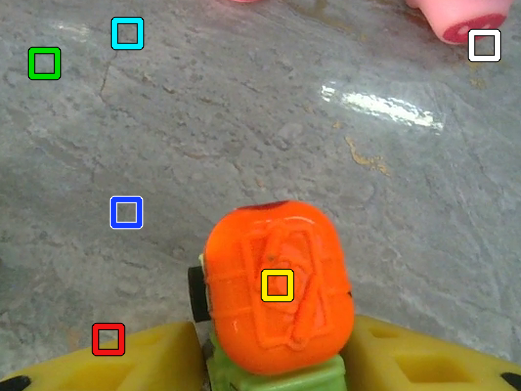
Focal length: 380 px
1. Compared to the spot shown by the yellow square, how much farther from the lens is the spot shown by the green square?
4.5 centimetres.
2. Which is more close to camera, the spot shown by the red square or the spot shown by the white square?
The spot shown by the red square.
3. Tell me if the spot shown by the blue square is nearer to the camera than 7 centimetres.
No.
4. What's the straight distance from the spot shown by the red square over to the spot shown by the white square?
13.9 centimetres.
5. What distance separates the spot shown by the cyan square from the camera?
11.1 centimetres.
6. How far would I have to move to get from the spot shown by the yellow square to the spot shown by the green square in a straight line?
9.5 centimetres.
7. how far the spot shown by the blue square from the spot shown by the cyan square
5.4 centimetres.
